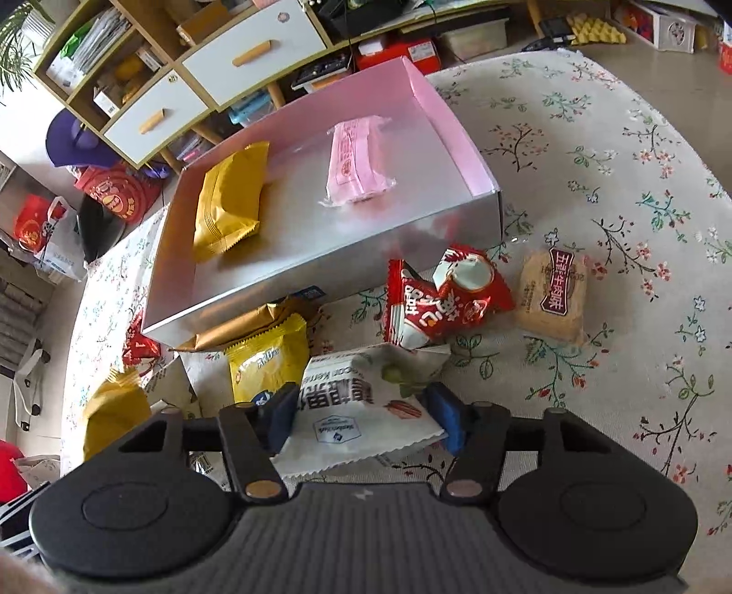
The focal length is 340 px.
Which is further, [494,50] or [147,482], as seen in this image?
[494,50]

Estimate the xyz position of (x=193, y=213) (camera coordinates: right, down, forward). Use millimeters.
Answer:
(-170, -98, 302)

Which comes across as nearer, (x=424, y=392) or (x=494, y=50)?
(x=424, y=392)

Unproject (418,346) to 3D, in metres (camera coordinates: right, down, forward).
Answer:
(0.029, 0.018, 0.173)

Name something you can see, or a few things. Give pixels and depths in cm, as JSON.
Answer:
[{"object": "pink wafer pack", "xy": [359, 167], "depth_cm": 21.5}, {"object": "bench", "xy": [618, 229], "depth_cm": 15.9}, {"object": "white snack bag", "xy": [366, 411], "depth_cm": 11.7}, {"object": "beige biscuit pack", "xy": [554, 293], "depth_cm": 14.4}, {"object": "blue-labelled yellow bag", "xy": [268, 366], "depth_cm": 18.5}, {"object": "yellow packet", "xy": [229, 201], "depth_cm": 24.6}]

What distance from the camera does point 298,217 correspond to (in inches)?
10.30

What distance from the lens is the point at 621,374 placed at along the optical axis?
13.2 cm

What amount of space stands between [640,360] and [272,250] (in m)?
0.26

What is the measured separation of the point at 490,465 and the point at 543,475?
12 millimetres

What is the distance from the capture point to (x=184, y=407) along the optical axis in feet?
0.67

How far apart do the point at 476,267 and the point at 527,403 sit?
7.1 cm

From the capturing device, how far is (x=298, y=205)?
0.879 ft

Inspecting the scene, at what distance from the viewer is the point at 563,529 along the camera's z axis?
0.132ft

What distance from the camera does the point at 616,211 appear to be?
0.16 m

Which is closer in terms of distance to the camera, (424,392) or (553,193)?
(424,392)

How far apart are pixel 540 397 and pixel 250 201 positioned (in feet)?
0.82

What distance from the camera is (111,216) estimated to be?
1.32m

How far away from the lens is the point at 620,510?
4.0 cm
